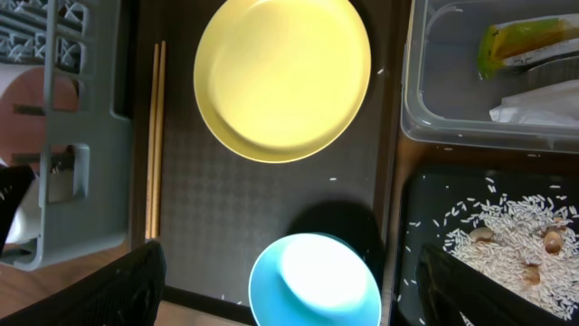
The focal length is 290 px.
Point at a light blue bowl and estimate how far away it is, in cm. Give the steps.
Pixel: (280, 309)
Edge pixels: (250, 279), (373, 279)
Apparent span = 373 - 250 = 123 px
Physical span ~ 11.3 cm
Depth = focal length * physical span / apparent span = 290 * 11.3 / 123 = 26.6 cm
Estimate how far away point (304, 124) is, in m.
0.301
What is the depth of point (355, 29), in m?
0.275
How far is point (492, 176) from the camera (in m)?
0.254
